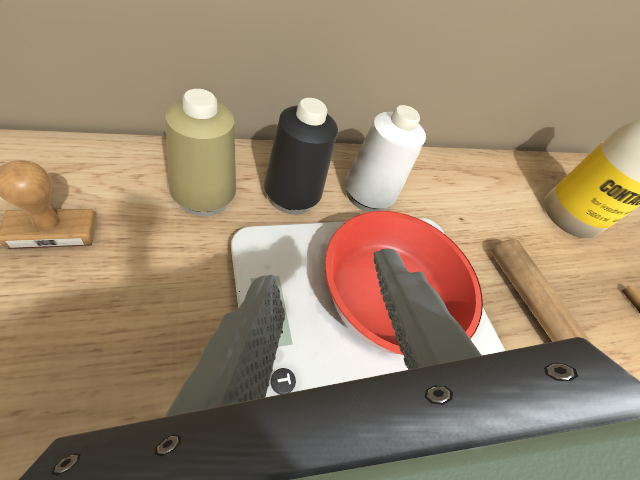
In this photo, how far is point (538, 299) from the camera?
1.146 ft

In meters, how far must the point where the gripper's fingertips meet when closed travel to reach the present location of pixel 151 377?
0.16

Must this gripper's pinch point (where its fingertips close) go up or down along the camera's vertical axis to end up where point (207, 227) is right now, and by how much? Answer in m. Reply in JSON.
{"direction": "up", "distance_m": 0.034}

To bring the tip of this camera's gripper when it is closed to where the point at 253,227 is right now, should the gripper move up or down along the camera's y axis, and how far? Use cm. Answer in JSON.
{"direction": "up", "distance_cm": 3.4}

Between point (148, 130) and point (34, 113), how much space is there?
0.326 feet

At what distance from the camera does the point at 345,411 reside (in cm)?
6.5

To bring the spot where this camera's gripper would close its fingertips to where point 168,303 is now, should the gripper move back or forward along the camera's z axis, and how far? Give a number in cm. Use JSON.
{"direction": "forward", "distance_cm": 10.4}

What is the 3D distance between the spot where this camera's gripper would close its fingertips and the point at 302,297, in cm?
11.8

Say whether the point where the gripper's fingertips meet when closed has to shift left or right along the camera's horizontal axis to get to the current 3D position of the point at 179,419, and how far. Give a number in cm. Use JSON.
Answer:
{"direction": "left", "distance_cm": 3.3}

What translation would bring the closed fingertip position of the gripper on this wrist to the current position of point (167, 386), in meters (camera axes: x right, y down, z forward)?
(-0.111, 0.080, 0.070)

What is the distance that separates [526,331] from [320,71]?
0.33 meters

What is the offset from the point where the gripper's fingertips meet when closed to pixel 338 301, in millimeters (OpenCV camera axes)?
(9, 22, 80)

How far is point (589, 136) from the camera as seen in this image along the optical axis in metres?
0.56

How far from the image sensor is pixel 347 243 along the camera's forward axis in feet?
1.05

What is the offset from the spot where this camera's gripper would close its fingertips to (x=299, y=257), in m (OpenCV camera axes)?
(-0.022, -0.007, 0.137)

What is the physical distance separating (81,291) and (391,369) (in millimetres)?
247

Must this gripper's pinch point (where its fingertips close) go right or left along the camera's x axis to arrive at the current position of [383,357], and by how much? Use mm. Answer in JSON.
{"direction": "right", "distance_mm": 46}

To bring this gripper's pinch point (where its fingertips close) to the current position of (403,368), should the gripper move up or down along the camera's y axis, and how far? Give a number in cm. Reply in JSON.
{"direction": "down", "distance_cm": 7.8}

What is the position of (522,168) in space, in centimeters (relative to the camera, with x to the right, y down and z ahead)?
(29.1, -10.3, 52.0)

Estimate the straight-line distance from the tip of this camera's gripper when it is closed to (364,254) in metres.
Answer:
0.16
